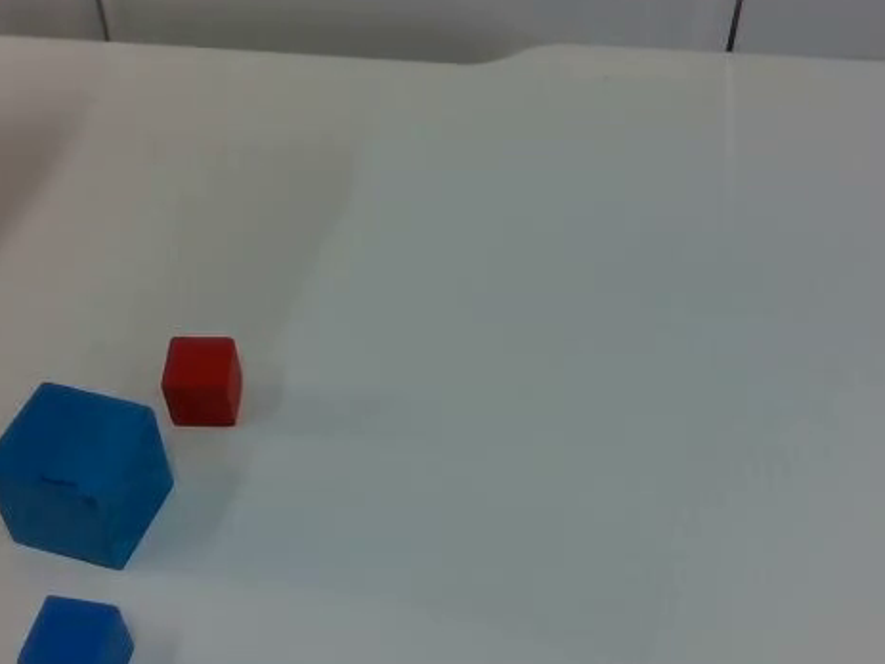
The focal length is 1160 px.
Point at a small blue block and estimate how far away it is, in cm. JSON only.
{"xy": [77, 647], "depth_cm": 42.8}
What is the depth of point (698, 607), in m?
0.47
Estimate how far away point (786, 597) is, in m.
0.48
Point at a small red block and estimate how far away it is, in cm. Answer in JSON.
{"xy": [201, 383], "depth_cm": 51.8}
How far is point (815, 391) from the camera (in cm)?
55.5
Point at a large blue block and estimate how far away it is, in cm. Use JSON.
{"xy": [77, 475], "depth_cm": 45.4}
